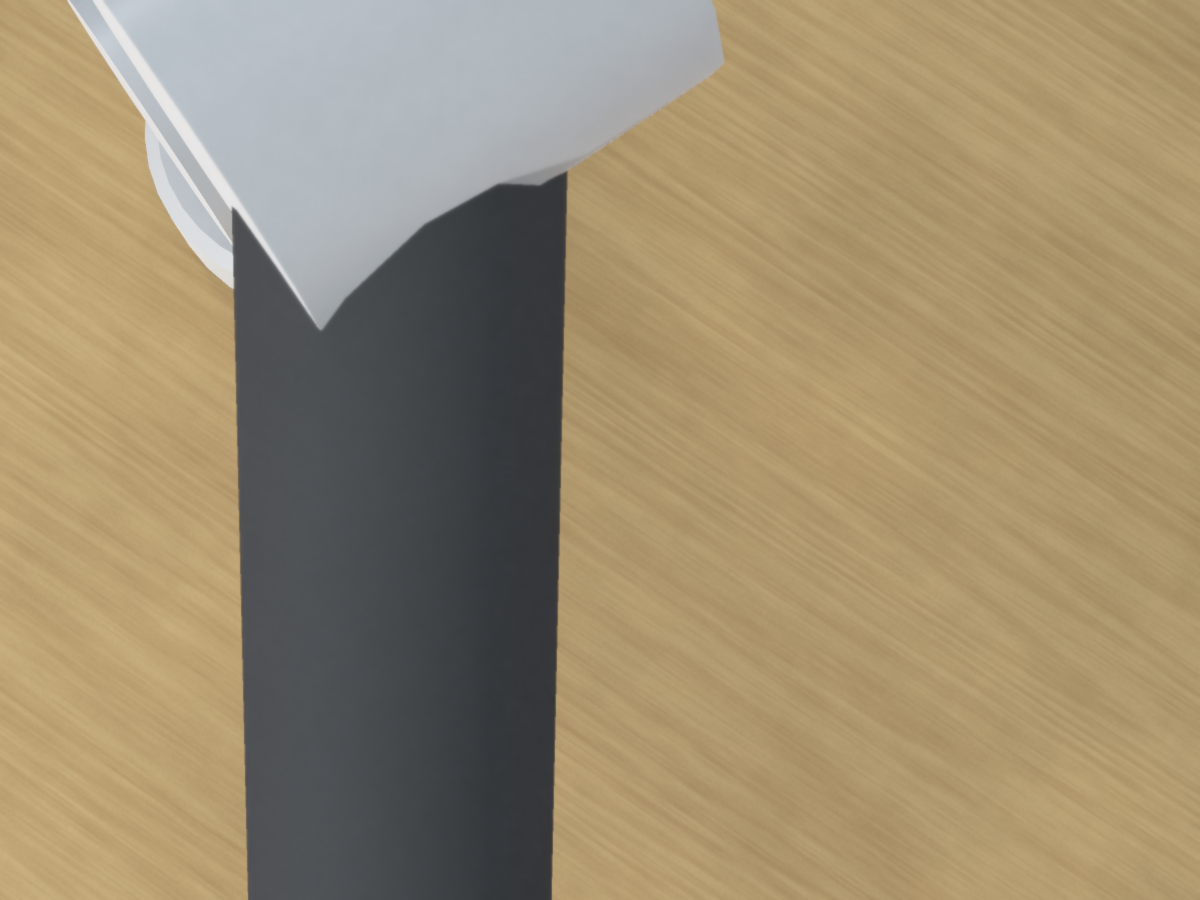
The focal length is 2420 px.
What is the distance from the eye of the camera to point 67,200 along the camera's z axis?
685 mm

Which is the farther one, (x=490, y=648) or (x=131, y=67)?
(x=131, y=67)

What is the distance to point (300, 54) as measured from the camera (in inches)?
14.01

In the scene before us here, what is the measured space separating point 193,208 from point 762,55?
0.17m

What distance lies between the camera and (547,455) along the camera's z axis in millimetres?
407

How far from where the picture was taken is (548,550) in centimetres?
41.5

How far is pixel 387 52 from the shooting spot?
1.177ft

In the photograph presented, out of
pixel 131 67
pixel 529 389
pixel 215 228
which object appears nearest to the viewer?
pixel 529 389

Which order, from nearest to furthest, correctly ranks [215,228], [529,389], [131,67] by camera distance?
[529,389] → [131,67] → [215,228]

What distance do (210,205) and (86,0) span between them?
0.180 feet

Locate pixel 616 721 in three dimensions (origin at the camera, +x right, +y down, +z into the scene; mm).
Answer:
(4, 74, 659)

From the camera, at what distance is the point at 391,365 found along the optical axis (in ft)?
1.26

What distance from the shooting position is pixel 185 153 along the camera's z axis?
1.811 ft

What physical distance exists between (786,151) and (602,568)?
130 mm

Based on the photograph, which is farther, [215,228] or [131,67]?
[215,228]

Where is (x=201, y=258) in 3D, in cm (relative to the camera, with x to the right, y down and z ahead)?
(-11.0, -5.3, 66.7)

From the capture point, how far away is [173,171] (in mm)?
650

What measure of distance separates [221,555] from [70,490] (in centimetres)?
4.6

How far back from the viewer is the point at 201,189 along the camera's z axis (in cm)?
55.9

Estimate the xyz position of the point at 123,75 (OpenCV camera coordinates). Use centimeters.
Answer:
(-10.8, -8.5, 54.9)

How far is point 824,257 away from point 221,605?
194 millimetres

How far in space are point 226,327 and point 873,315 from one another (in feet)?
0.59

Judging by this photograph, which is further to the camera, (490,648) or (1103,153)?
(1103,153)
